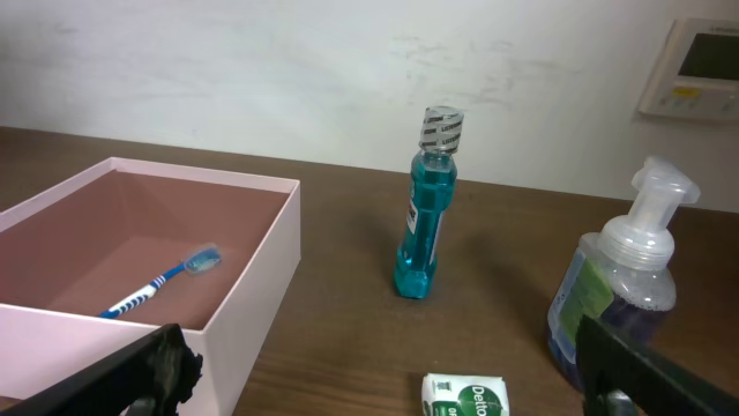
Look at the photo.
Q: Identify whether the blue bottle near column 432, row 166 is left or right of the gripper in the image.
A: To line up with the blue bottle near column 432, row 166, the gripper must shift right.
Q: Identify whether the soap bar is left or right of the gripper in the image.
A: To line up with the soap bar, the gripper must shift right.
Q: Is the blue bottle near column 432, row 166 beyond where the jaws end up after a 500 mm advance along their pointing direction?
A: no
Q: What's the camera depth reading for the soap bar? Report lengths in millimetres.
A: Seen from the camera, the soap bar lies at a depth of 241 mm.
